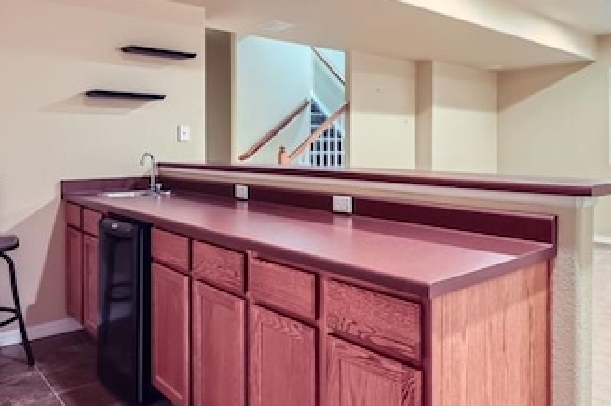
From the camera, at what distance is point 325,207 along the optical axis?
2538 mm

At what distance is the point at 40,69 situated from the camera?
11.8ft

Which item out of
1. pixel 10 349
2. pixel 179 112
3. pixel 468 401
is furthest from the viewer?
pixel 179 112

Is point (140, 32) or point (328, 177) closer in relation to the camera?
point (328, 177)

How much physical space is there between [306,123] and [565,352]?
6.65 meters

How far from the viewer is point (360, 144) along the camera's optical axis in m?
6.15

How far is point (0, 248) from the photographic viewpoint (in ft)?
10.1

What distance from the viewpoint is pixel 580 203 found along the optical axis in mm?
1569

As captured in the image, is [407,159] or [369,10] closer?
[369,10]

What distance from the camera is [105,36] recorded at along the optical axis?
12.5 feet

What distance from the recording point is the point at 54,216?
12.3ft

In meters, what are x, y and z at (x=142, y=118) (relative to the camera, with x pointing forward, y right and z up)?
(4.07, -1.20, 0.65)

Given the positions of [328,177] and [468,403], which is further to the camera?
[328,177]

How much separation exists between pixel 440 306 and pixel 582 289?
24.9 inches

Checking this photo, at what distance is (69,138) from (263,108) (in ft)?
13.4

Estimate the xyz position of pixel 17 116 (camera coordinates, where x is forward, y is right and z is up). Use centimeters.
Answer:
(355, -181, 57)

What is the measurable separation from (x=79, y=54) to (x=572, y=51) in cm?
514

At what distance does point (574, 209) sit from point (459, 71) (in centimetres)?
565

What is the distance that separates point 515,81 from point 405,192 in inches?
233

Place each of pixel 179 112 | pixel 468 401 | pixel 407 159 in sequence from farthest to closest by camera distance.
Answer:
pixel 407 159 → pixel 179 112 → pixel 468 401

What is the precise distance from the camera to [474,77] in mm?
7027

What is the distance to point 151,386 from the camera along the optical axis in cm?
267

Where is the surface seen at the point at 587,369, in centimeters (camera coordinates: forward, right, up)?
(167, 92, -54)
